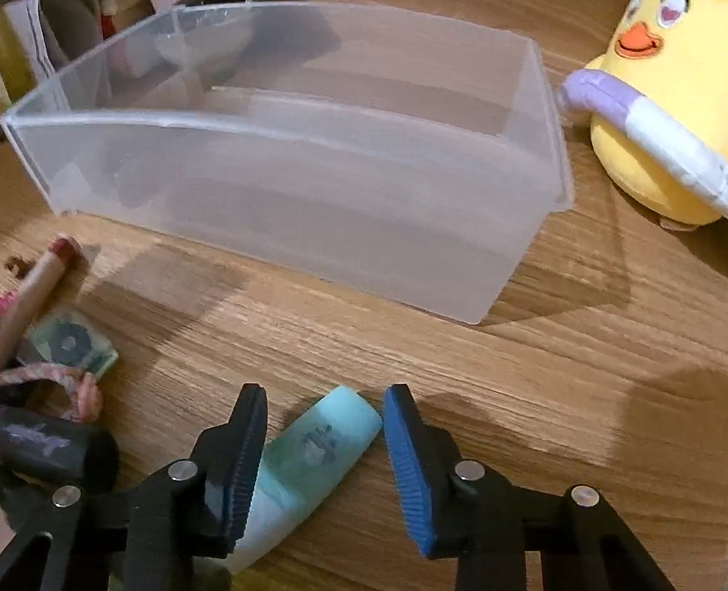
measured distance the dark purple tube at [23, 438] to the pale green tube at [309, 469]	0.100 metres.
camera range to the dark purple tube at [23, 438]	0.088 metres.
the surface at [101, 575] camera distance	0.049 metres.
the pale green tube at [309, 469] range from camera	0.111 metres.
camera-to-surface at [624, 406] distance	0.137 metres.
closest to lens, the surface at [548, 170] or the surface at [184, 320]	The surface at [548, 170].
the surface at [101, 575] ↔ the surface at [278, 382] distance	0.095 metres.
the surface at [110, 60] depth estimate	0.178 metres.
